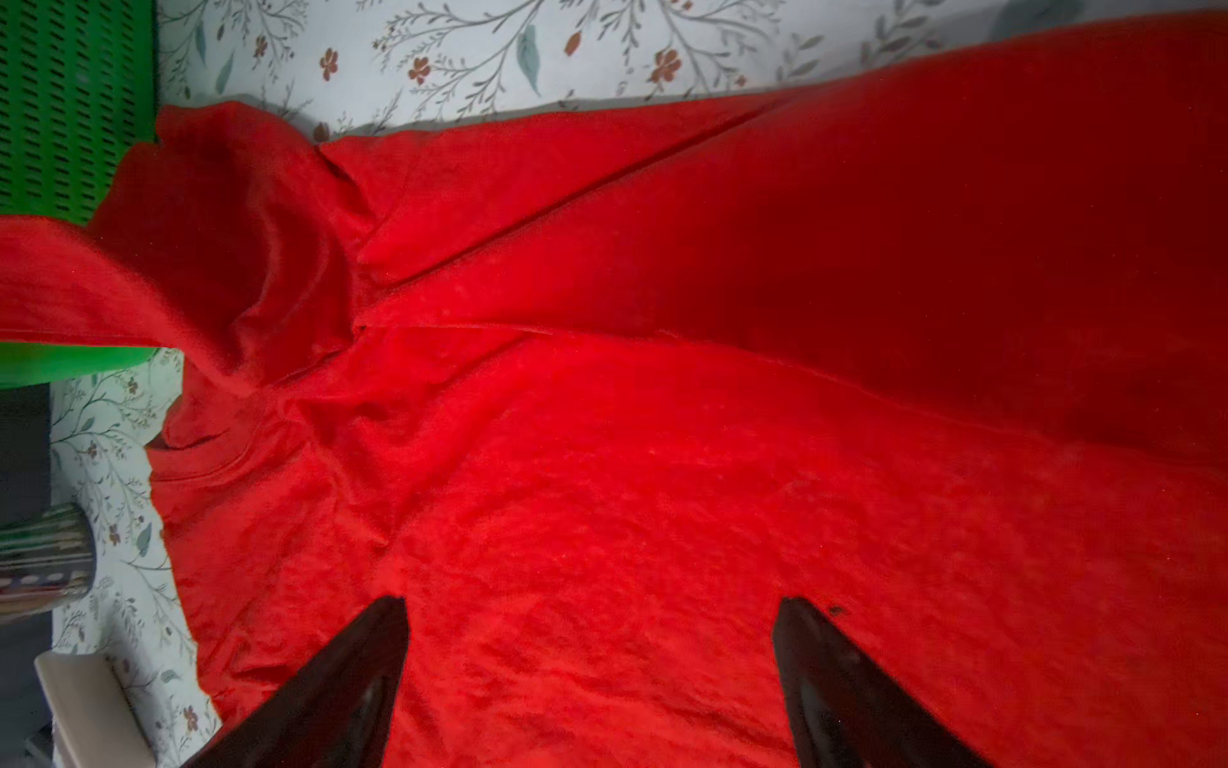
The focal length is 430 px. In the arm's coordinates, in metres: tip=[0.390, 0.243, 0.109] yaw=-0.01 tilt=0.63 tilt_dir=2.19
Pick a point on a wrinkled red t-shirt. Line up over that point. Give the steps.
Wrinkled red t-shirt: pixel (664, 466)
Spot straight below the gripper: (678, 510)
Gap right in the picture: about -0.005 m
Gap up in the picture: about 0.017 m
Picture right, in the arm's axes = (cos(yaw), sin(yaw)) = (cos(-0.01), sin(-0.01)) = (1.000, -0.010)
Picture up, in the arm's axes = (-sin(yaw), cos(yaw)) = (0.010, 1.000)
Move = gap right * picture right + gap up * picture up = -0.005 * (1.000, -0.010) + 0.017 * (0.010, 1.000) = (-0.005, 0.017) m
New position = tip + move = (0.390, 0.243) + (-0.005, 0.017) = (0.385, 0.260) m
Distance to move = sqrt((-0.005)^2 + 0.017^2) = 0.018 m
Lined up before the move (within 0.02 m)? 0.018 < 0.02, so yes
